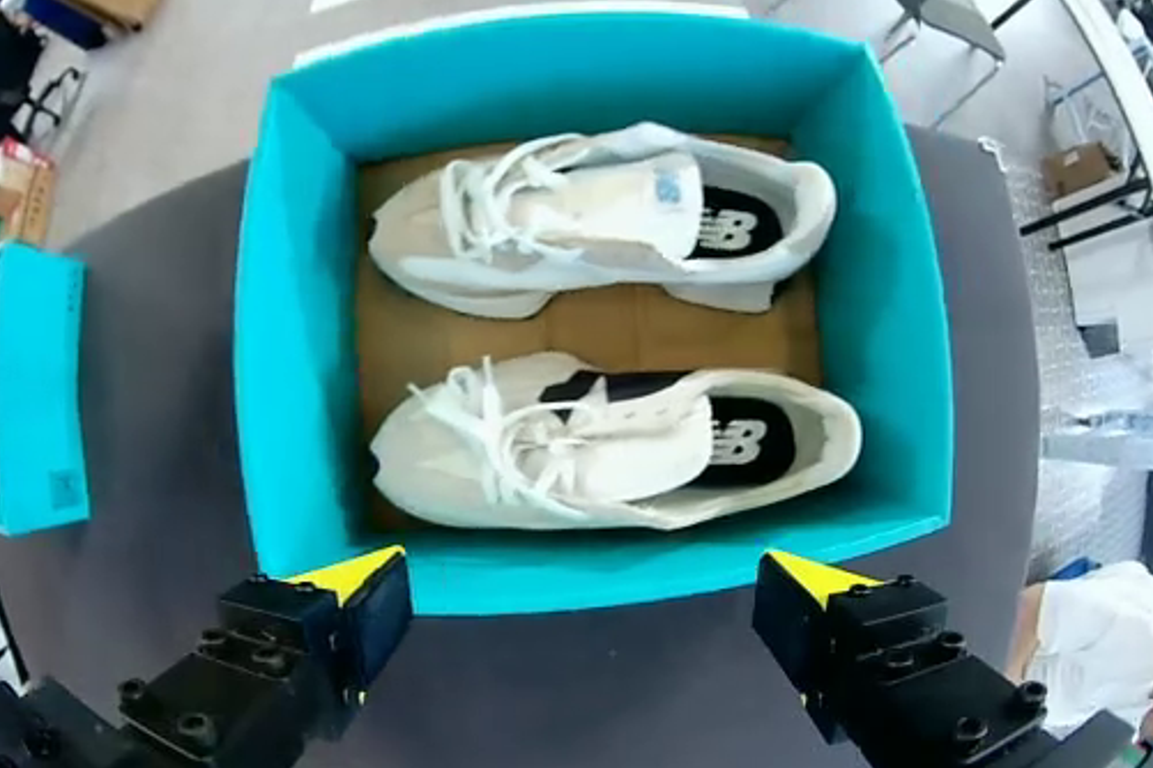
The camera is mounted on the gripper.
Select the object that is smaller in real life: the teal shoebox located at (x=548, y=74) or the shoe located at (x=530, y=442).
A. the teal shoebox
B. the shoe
B. the shoe
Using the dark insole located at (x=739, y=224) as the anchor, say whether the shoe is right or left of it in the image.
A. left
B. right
A. left
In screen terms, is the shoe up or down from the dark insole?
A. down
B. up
A. down
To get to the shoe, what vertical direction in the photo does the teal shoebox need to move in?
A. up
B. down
B. down
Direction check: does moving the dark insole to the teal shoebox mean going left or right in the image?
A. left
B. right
A. left
